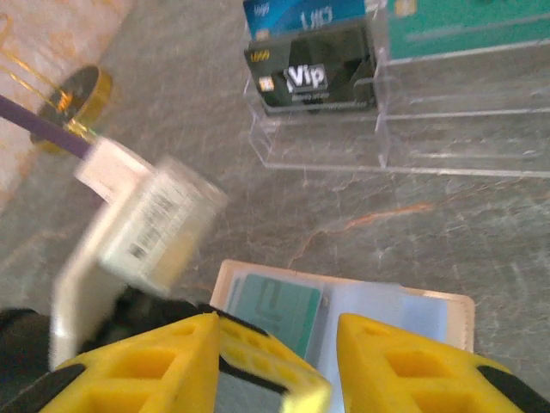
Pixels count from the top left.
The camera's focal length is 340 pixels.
front-most of the surface at (192, 314), the blue card at pixel (301, 13): the surface at (192, 314)
the green card at pixel (464, 21) depth: 0.176m
nearer to lens (the black card at pixel (309, 82) / the surface at (77, 43)): the black card at pixel (309, 82)
nearest pick (the surface at (199, 101), the surface at (244, 273)): the surface at (244, 273)
